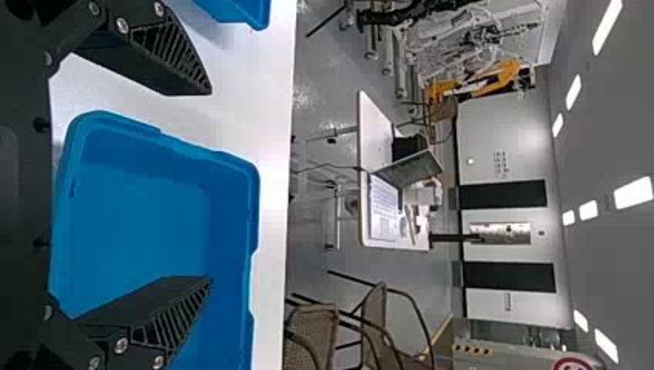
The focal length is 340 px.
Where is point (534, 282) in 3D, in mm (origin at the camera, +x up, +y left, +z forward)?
(-2646, -5371, 8832)

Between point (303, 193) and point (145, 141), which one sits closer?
point (145, 141)

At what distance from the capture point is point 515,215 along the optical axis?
9.06 m

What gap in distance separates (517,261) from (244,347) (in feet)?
33.62

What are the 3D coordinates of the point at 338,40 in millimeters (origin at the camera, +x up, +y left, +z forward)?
(1245, -55, 2912)

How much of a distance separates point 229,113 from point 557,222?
1020.8 cm

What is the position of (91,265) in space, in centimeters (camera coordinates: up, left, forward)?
(-8.3, 24.1, 33.3)

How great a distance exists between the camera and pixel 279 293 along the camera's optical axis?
24.31 inches

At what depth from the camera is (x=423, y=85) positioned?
593.8cm

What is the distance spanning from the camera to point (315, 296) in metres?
2.20

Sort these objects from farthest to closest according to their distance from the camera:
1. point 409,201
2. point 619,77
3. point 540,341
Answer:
1. point 540,341
2. point 619,77
3. point 409,201

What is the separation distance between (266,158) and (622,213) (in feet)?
19.39

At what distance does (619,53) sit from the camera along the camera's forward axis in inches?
171.86

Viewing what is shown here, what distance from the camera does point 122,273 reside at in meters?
0.36

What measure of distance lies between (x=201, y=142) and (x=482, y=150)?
9.53 m

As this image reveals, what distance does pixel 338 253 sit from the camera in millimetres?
2567

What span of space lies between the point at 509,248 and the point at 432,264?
4374 mm

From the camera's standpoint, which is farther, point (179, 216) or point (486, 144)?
point (486, 144)

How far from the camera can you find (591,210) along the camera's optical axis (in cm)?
605.8

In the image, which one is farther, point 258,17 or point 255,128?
point 255,128

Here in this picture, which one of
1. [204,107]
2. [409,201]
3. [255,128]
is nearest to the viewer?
[204,107]

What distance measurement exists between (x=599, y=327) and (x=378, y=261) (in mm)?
5569

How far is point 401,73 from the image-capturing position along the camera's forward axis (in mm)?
4500
